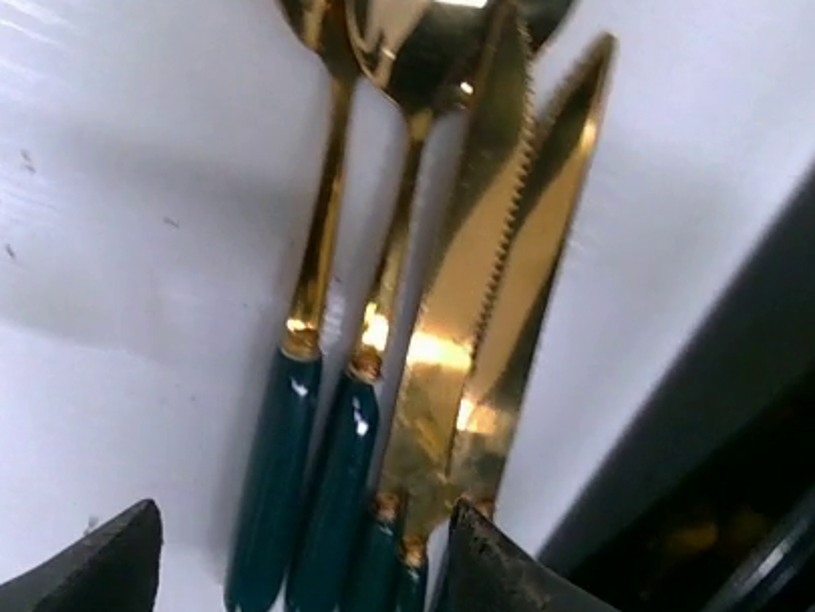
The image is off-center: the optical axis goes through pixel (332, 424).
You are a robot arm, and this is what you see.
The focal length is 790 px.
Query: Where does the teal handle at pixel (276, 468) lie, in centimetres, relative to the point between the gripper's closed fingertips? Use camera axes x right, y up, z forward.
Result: (-0.6, 0.7, 3.1)
